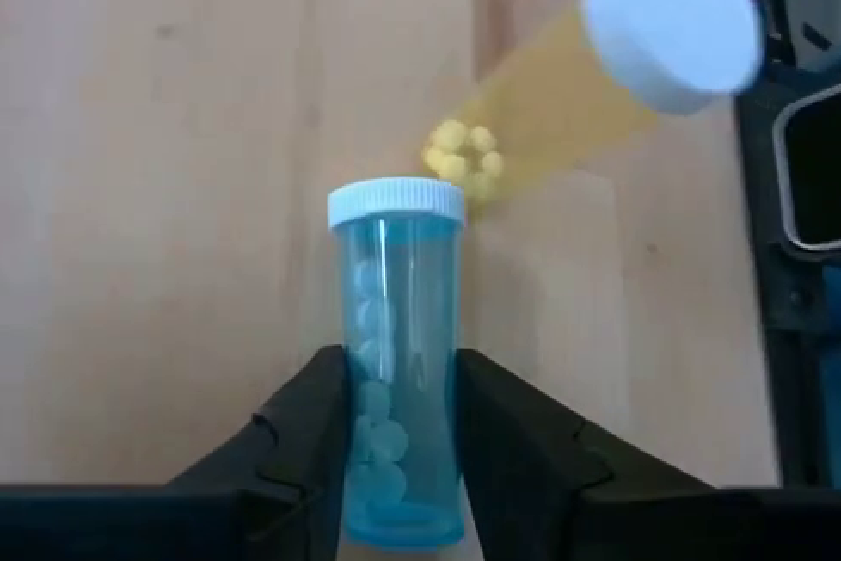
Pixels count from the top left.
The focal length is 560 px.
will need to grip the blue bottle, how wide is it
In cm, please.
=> 1.8 centimeters
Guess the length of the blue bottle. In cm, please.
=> 6.0 centimeters
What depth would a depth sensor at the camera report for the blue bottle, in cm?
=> 9.2 centimeters
